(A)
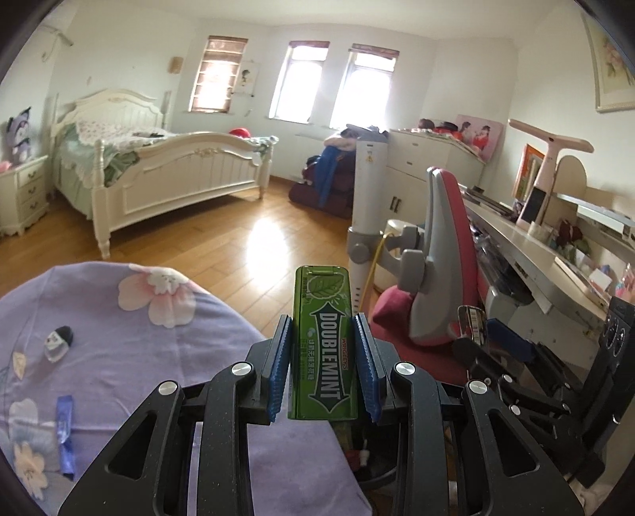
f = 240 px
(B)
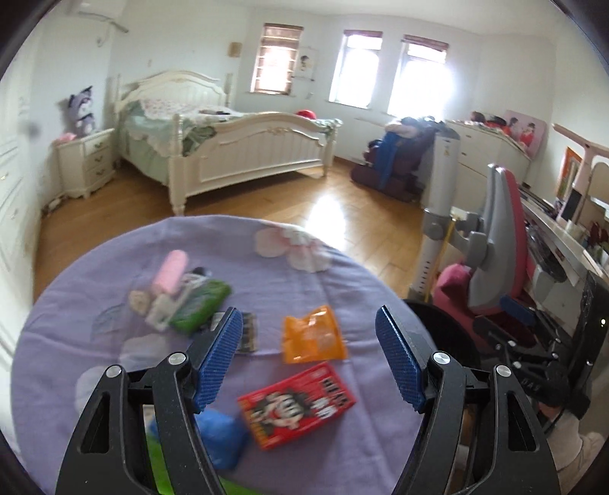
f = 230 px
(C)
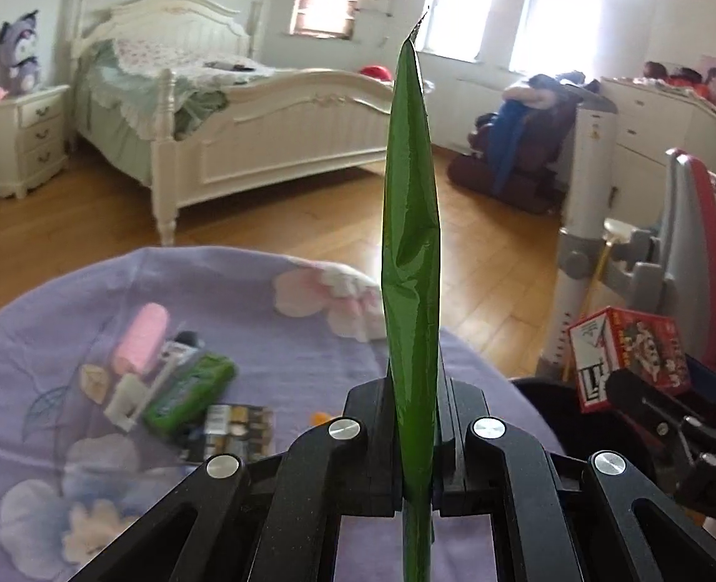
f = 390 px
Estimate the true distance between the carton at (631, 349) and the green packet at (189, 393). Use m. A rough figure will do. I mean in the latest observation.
0.3
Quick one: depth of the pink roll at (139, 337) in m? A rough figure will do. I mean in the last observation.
0.3
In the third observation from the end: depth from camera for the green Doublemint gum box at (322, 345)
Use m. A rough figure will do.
0.1
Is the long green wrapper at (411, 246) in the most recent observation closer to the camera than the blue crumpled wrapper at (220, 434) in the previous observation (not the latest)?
Yes
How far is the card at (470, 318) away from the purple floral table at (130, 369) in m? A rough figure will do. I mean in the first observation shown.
0.3
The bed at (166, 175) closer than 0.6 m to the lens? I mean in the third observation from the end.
No
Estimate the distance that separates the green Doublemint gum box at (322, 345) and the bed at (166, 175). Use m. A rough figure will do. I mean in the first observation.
1.7
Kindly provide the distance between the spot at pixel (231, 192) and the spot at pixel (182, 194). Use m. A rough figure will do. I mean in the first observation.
0.6
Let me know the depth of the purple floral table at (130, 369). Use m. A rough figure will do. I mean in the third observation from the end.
0.2
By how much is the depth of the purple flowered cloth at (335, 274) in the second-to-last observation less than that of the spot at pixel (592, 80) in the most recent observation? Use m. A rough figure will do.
1.5
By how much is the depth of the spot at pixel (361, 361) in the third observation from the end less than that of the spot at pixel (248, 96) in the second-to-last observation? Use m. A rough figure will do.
3.1
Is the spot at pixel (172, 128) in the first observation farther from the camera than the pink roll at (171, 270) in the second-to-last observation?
Yes
